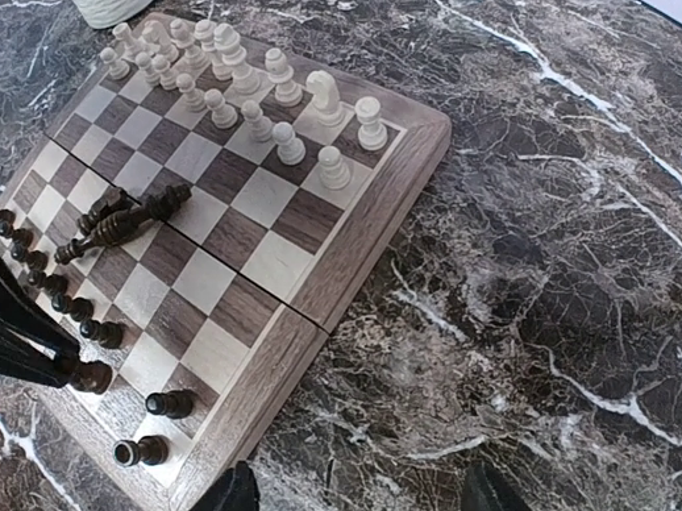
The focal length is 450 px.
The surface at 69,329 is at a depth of 249 millimeters.
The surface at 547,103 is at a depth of 276 millimeters.
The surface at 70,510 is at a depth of 234 millimeters.
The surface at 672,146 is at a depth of 251 millimeters.
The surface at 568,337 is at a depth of 226 millimeters.
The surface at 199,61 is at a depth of 298 millimeters.
